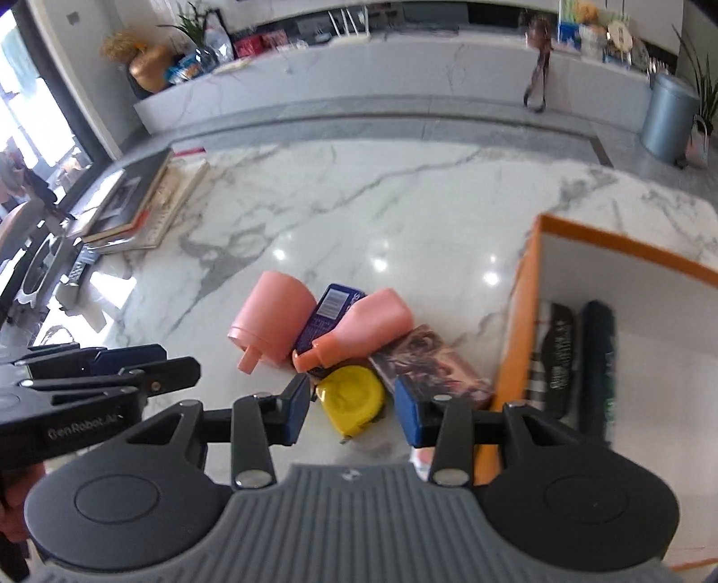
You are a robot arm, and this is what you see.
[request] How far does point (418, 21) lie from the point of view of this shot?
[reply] Roughly 1.239 meters.
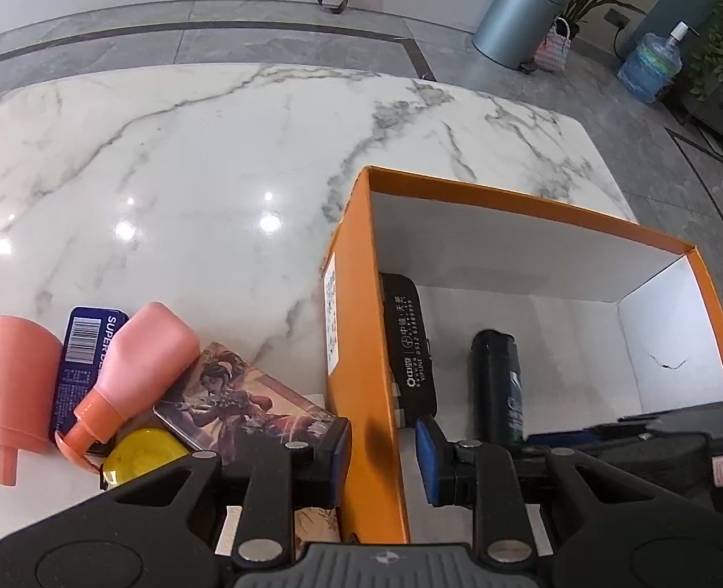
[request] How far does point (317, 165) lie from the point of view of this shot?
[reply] Roughly 0.350 meters.
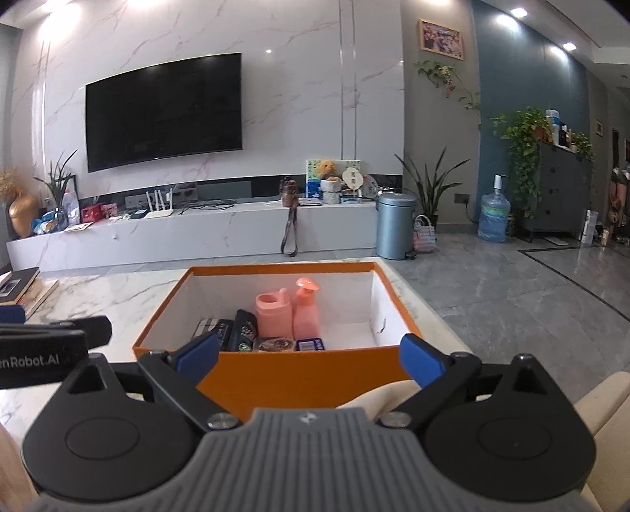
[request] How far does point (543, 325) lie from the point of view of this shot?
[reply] Roughly 1.055 meters.
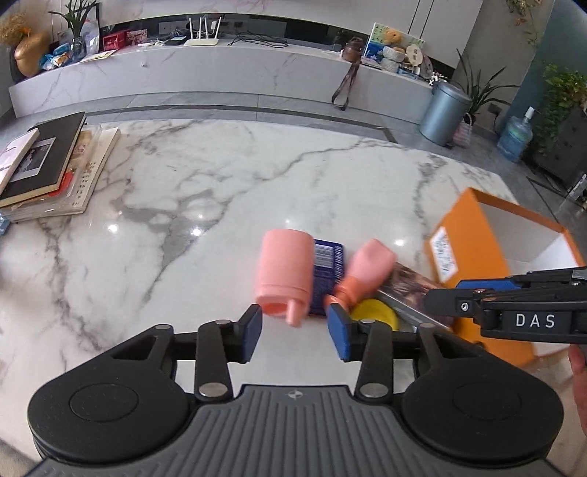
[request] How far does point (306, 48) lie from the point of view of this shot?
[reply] Roughly 1.391 meters.
